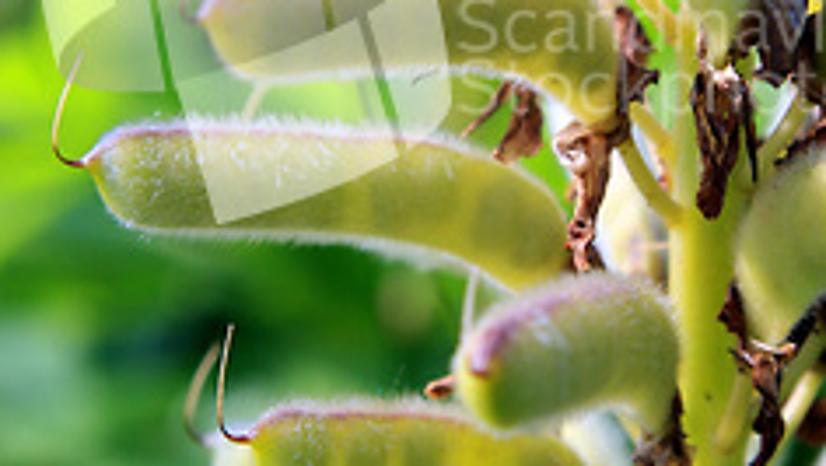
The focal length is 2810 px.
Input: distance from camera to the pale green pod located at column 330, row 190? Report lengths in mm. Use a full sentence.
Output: From where the picture was taken, the pale green pod located at column 330, row 190 is about 220 mm away.
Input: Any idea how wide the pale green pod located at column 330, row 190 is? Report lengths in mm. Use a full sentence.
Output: The breadth of the pale green pod located at column 330, row 190 is about 9 mm.
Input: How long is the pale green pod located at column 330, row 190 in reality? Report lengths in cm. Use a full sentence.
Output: The estimated length of the pale green pod located at column 330, row 190 is 3.8 cm.
